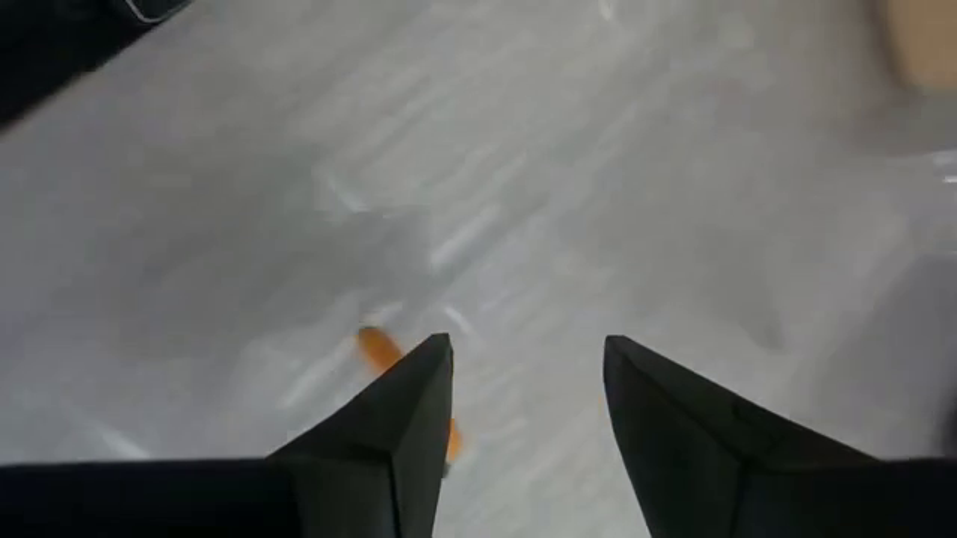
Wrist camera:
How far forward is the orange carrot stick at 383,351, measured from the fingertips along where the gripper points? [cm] about 4.5 cm
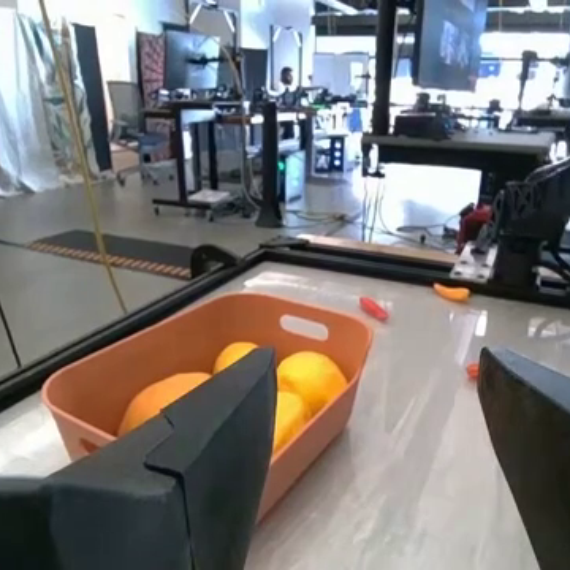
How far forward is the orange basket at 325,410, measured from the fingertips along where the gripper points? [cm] about 19.7 cm
